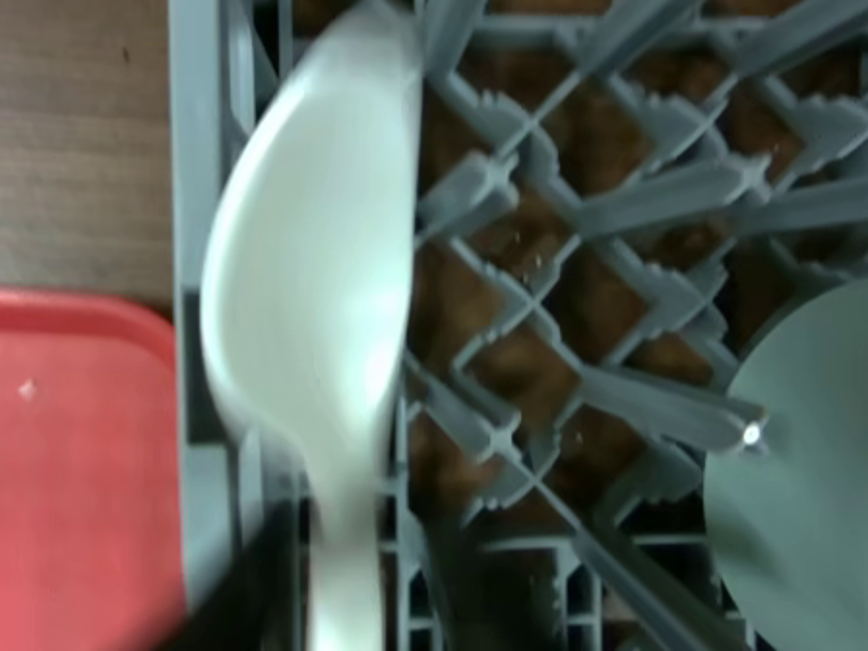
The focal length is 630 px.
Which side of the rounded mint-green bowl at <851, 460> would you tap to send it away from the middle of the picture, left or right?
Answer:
left
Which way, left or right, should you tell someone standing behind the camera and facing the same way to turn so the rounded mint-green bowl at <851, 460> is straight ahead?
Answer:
right
